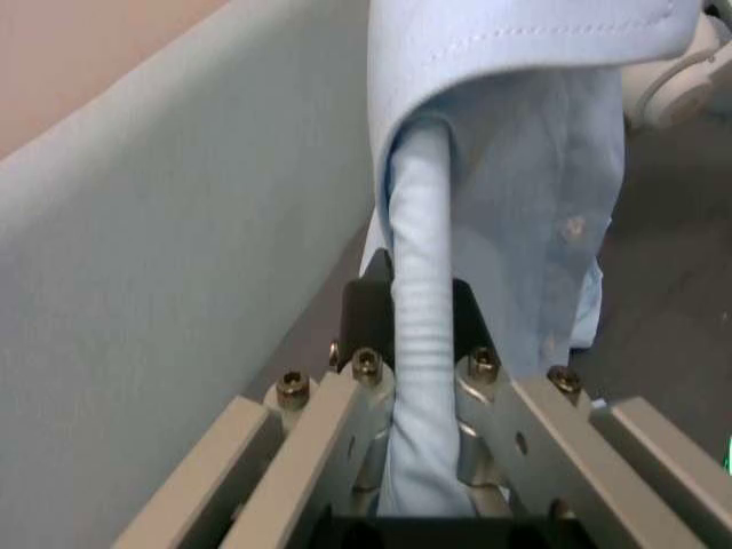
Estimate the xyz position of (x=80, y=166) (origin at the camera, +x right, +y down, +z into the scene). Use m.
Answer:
(-0.356, -0.104, 0.460)

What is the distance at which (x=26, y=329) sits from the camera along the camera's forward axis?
43.4 centimetres

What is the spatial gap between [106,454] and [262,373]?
23.9 cm

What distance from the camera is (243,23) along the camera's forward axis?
0.576 metres

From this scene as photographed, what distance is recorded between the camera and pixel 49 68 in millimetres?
482

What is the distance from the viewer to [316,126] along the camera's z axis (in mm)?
681

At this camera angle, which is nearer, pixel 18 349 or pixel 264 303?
pixel 18 349

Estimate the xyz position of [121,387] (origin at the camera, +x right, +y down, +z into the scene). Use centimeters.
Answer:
(-33.5, 11.5, 50.9)

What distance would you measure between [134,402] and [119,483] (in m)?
0.092

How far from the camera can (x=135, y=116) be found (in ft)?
1.609

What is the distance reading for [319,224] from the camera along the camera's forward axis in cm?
72.3

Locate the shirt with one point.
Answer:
(416, 216)

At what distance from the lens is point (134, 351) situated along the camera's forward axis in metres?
0.514

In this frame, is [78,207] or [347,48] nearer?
[78,207]

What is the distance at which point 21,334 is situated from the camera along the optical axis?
432 mm

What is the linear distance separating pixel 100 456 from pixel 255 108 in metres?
0.441

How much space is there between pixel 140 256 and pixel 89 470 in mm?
228
